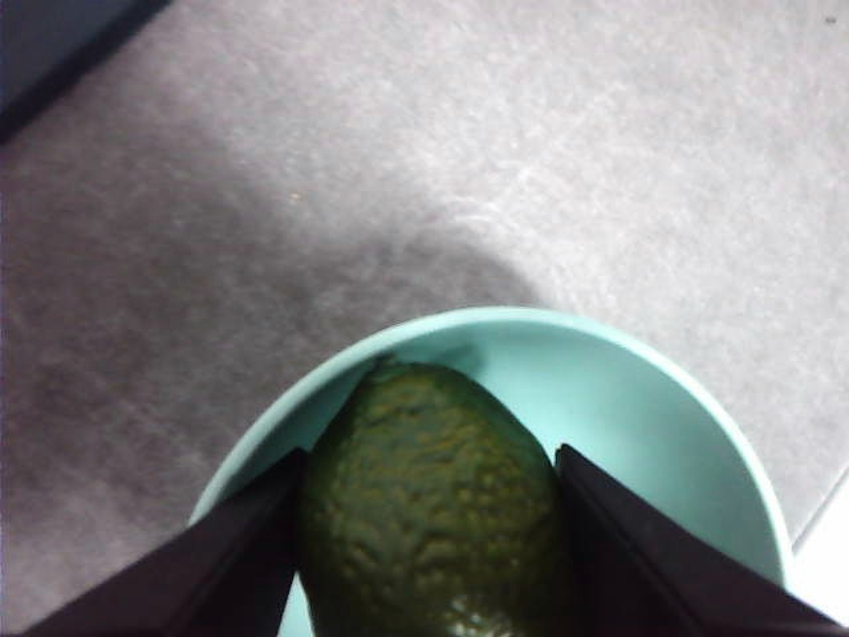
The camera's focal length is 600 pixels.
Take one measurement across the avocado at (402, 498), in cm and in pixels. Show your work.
True size ~ 4.4 cm
Opposite edges: (301, 498), (561, 498)
Apparent size = 561 - 301 = 260 px
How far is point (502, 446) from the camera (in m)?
0.099
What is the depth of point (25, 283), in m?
0.145
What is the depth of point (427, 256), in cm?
16.9
